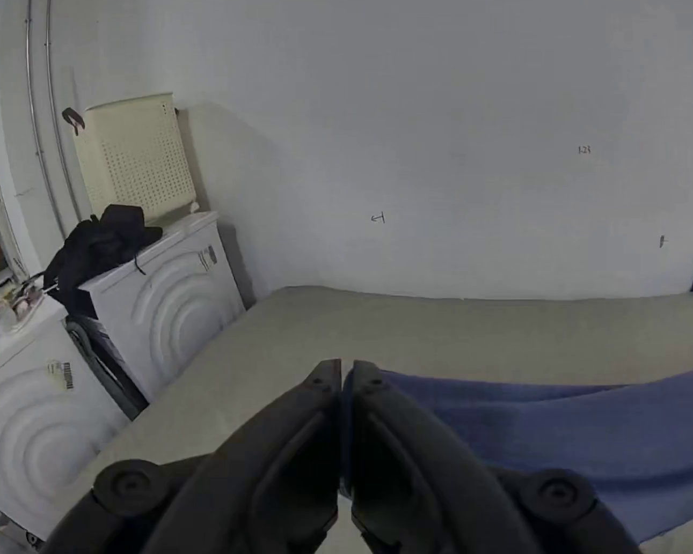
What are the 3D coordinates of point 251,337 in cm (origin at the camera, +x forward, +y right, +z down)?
(91.6, -29.4, 19.2)

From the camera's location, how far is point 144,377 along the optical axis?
0.78 metres

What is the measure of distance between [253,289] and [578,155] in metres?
1.35

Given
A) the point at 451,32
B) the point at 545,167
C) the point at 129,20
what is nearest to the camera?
the point at 451,32

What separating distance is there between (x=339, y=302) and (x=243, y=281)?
21.88 inches

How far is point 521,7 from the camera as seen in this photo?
0.48m

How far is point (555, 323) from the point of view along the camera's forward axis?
28.90 inches

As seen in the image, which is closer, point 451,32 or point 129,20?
point 451,32

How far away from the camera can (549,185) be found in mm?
711

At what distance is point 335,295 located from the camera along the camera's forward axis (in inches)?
42.23

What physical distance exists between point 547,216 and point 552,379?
46.6cm

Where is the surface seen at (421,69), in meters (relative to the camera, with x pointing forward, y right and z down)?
(0.677, 0.206, -0.555)

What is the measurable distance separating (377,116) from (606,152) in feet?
2.25

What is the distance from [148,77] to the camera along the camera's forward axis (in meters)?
0.96

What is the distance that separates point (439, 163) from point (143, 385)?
1109mm

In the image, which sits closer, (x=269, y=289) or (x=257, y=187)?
(x=257, y=187)

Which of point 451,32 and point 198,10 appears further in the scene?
point 198,10

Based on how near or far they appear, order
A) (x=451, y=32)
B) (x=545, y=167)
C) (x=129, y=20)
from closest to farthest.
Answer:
(x=451, y=32), (x=545, y=167), (x=129, y=20)

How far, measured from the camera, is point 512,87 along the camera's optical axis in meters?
0.62

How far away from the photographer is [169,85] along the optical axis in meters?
0.96

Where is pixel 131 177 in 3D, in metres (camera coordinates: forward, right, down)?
(0.817, -0.723, -0.311)

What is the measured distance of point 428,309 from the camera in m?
0.92

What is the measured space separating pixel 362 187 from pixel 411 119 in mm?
264
